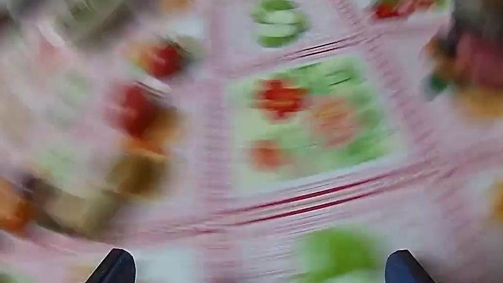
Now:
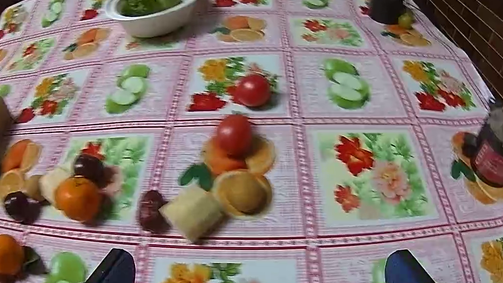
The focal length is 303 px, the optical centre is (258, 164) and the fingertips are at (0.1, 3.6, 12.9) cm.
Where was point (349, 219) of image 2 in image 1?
[272, 182]
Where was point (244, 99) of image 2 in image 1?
[161, 72]
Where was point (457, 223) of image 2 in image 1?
[440, 158]
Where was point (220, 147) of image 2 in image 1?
[125, 130]
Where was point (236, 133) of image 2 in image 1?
[134, 111]
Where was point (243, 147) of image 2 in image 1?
[144, 123]
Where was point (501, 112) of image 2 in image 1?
out of view
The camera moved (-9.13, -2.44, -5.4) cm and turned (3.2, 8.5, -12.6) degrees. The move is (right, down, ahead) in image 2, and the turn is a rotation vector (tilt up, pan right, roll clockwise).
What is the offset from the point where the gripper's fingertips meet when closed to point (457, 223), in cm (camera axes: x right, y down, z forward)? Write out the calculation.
Match in image 1: (440, 158)
Lens distortion: too large to triangulate
Depth by eye ≈ 21.1 cm
Right of the camera ≈ 16.6 cm
Down from the camera ≈ 5.0 cm
Offset = (right, down, depth) - fingertips = (16.6, 5.0, 21.1) - (0.1, 3.6, 12.9) = (16.5, 1.4, 8.2) cm
If I closed now, would that point be between the fingertips? no
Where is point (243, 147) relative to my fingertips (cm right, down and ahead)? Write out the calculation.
Match in image 1: (144, 123)
Lens distortion: small
Corrected for the turn = (144, 123) rotated by (-3.2, -8.5, 12.6) degrees = (102, 107)
Shift in x = 102 - 243 = -141 px
Pixels from centre = 102 - 258 = -156 px
Depth = (focal length × move right - pixels from centre × move ahead) / shift = (303 × (-9.13) - (-156) × (-5.4)) / (-141) = (-2766.39 - 842.4) / (-141) = -3608.79 / (-141) = 25.6 cm
Right of the camera = (x - centre x) × depth / focal length = (243 - 258) × 25.6 / 303 = -1.3 cm
Down from the camera = (y - centre y) × depth / focal length = (147 - 164) × 25.6 / 303 = -1.4 cm
Offset = (right, down, depth) - fingertips = (-1.3, -1.4, 25.6) - (0.1, 3.6, 12.9) = (-1.4, -5.0, 12.7) cm
If I closed now, would that point be between the fingertips? no
